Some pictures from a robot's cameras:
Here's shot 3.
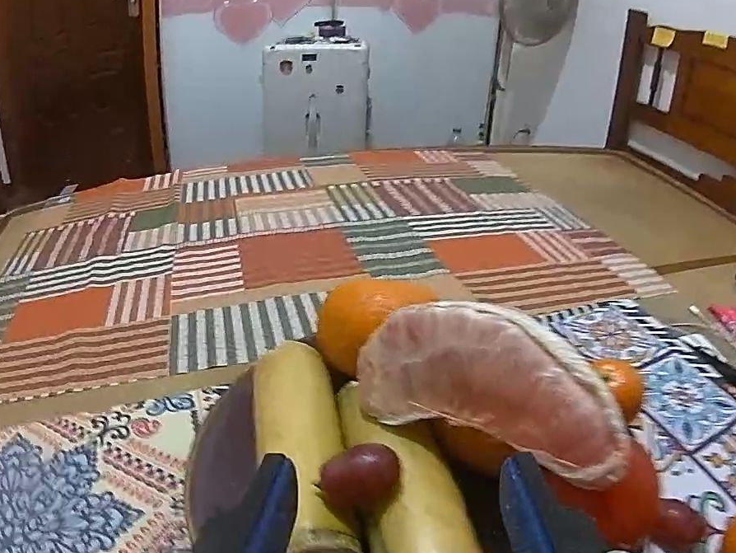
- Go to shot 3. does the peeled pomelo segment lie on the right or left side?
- right
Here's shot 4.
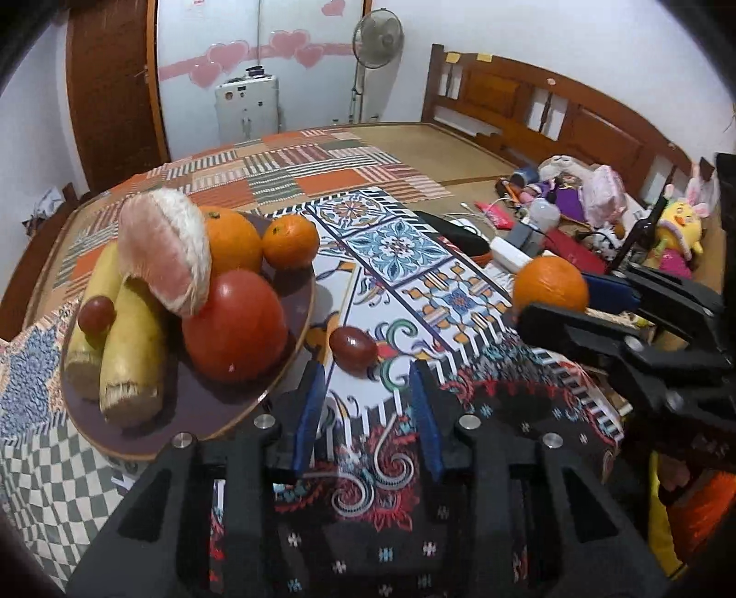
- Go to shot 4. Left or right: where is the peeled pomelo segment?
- left
